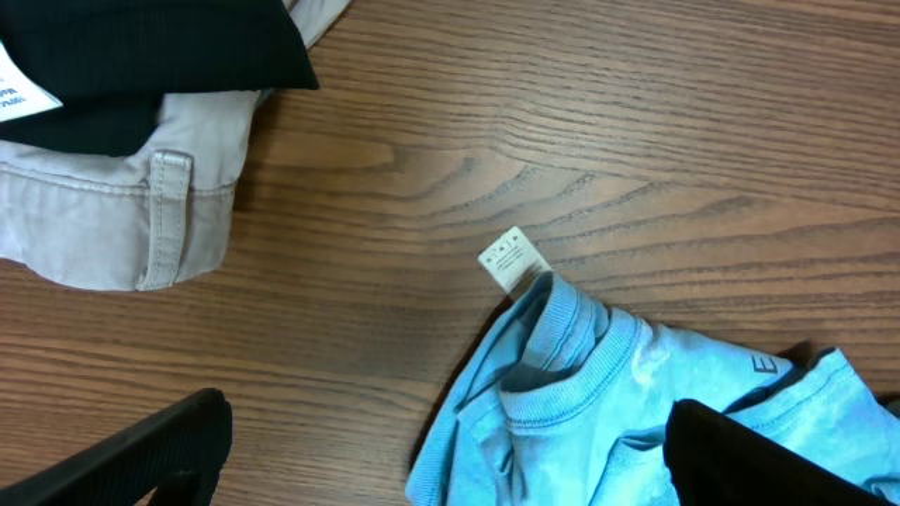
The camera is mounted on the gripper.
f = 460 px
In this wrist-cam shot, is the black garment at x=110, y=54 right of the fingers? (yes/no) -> no
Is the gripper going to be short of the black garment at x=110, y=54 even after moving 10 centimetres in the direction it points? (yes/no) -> no
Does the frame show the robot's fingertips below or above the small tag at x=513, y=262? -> below
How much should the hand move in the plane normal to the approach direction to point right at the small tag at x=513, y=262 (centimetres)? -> right by 3.3 centimetres; down by 3.6 centimetres
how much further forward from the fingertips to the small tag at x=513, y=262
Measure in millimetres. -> 141 millimetres
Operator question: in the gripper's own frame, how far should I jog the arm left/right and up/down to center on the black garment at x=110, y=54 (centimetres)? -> left by 8.6 centimetres; up by 6.7 centimetres
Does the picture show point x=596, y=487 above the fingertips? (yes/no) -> no
